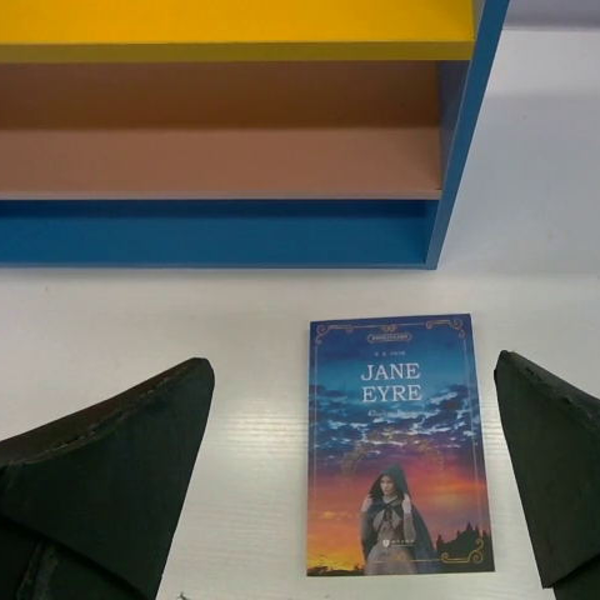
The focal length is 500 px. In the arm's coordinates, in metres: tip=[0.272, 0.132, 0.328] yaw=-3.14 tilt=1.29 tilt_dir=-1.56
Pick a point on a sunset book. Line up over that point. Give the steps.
Sunset book: at (399, 506)
Spot straight below the gripper: (376, 464)
Offset right in the picture ≈ 0.018 m
Offset up in the picture ≈ -0.032 m
Picture right, in the arm's axes = (cos(yaw), sin(yaw)) = (cos(-3.14), sin(-3.14)) = (-1.000, -0.002)
Picture up, in the arm's axes = (-sin(yaw), cos(yaw)) = (0.002, -1.000)
Move = offset right · picture right + offset up · picture up = 0.018 · (-1.000, -0.002) + (-0.032) · (0.002, -1.000) = (-0.018, 0.032) m
New position = tip + move = (0.272, 0.132) + (-0.018, 0.032) = (0.254, 0.164) m
Length of the move = √((-0.018)² + 0.032²) = 0.037 m
Lined up already (within 0.02 m)? 0.037 ≥ 0.02, so no
